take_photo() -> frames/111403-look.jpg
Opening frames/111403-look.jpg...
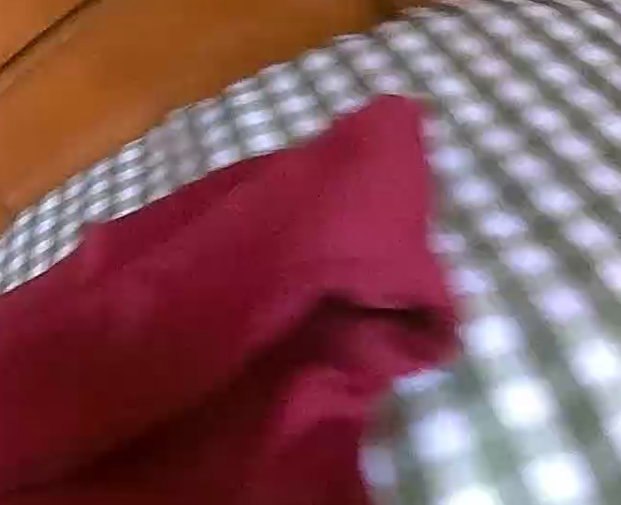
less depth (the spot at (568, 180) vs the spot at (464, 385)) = spot at (464, 385)
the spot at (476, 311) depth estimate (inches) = 8.1
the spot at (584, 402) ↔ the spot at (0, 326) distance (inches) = 13.8
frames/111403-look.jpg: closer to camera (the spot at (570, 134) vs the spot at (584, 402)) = spot at (584, 402)
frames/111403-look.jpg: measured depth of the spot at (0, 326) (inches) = 13.7
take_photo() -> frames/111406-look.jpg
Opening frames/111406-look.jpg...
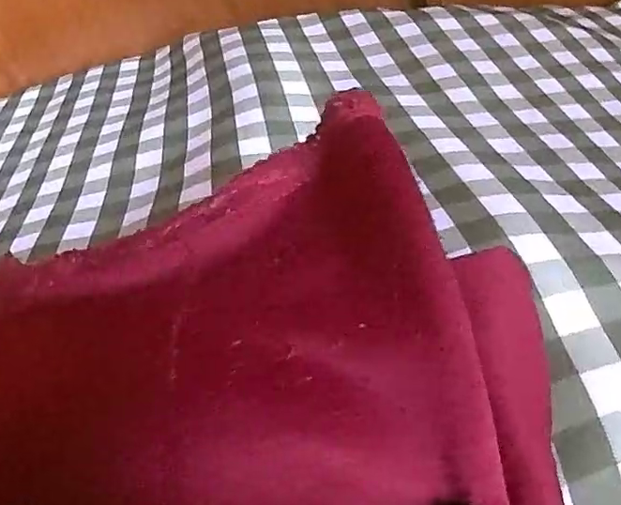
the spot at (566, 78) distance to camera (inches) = 12.0
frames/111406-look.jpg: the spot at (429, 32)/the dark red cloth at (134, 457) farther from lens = spot at (429, 32)
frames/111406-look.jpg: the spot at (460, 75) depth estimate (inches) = 12.3
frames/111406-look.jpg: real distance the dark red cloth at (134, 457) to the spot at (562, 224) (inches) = 6.5
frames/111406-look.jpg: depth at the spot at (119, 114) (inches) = 13.8
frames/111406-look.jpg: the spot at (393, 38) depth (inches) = 13.9
